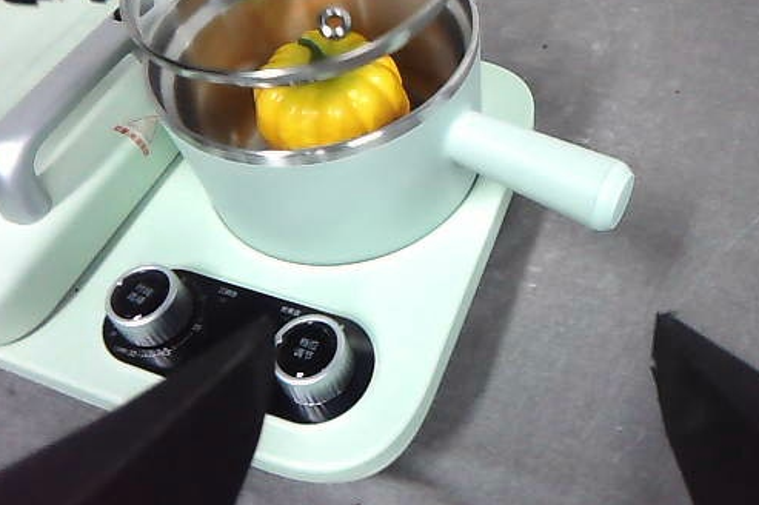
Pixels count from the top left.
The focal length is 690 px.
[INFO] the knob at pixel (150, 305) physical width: 3.7 cm
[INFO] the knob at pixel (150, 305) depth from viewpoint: 31.1 cm
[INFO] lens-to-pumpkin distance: 35.0 cm
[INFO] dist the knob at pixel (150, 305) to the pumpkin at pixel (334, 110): 12.4 cm
